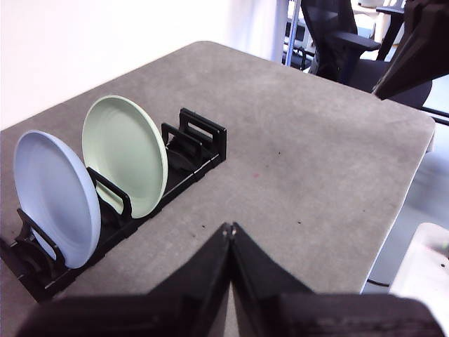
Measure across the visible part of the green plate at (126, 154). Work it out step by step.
Real size ≈ 18.6 cm
Edges: (89, 110), (163, 192)
Size in the image = √((163 - 89)² + (192 - 110)²) = 110 px
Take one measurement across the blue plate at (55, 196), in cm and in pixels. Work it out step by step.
Real size ≈ 19.7 cm
Edges: (22, 135), (91, 256)
Size in the image = √((91 - 22)² + (256 - 135)²) = 139 px
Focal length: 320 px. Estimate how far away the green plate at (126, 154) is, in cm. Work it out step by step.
Distance from the camera = focal length · real size / size in the image = 320 · 18.6 / 110 = 54.1 cm
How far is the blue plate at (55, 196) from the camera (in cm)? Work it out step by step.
Distance from the camera = focal length · real size / size in the image = 320 · 19.7 / 139 = 45.4 cm
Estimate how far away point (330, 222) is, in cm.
55.0
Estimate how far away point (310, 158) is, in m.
0.671
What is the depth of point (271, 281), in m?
0.084
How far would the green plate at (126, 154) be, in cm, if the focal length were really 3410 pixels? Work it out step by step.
Distance from the camera = focal length · real size / size in the image = 3410 · 18.6 / 110 = 576.6 cm
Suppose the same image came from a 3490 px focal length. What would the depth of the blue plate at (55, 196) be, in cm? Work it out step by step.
Distance from the camera = focal length · real size / size in the image = 3490 · 19.7 / 139 = 494.6 cm
